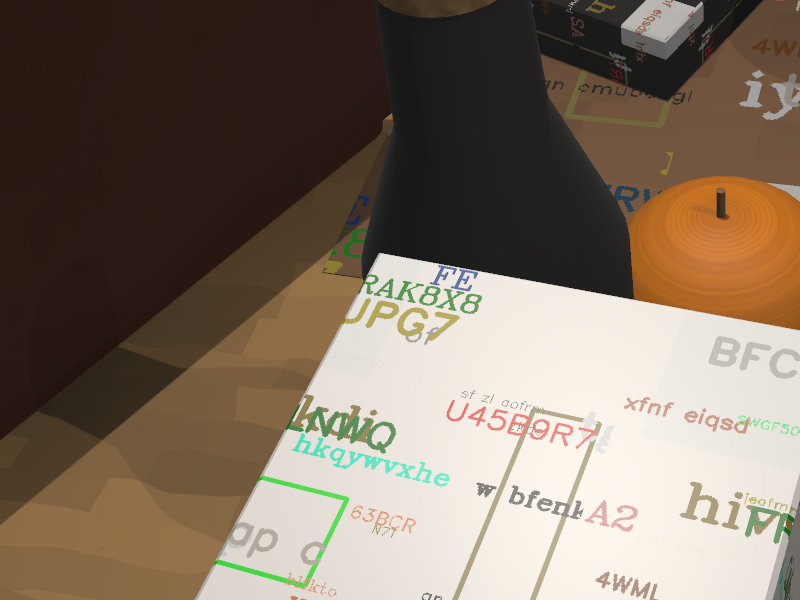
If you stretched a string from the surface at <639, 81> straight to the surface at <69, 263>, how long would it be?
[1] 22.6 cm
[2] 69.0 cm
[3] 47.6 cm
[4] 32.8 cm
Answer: 1
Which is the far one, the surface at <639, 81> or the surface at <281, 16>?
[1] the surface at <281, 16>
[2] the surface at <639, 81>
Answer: 2
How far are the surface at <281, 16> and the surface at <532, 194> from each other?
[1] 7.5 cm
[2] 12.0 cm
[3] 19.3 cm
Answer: 3
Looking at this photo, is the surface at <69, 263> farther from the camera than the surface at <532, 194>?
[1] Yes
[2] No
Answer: 1
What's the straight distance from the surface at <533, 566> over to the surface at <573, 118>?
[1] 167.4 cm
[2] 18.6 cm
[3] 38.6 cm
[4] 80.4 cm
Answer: 3
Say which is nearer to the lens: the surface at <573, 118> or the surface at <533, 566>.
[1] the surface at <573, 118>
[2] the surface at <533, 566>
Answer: 2
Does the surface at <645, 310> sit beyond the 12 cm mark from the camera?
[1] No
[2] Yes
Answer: 2
